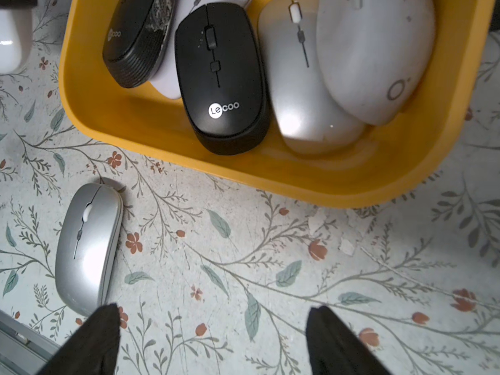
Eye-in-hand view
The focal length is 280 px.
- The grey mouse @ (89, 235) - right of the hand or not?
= No.
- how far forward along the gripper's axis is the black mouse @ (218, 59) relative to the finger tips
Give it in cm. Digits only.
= 13.5
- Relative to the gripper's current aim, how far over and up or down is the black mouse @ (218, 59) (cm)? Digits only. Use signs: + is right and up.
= (-0.1, 5.8)
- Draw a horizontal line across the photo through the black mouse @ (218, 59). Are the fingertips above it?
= No.
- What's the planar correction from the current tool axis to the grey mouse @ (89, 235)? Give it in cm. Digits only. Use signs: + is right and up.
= (-11.3, -7.9)
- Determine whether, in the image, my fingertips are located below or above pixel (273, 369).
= Above.
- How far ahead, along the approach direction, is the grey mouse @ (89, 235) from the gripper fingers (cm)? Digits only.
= 13.1
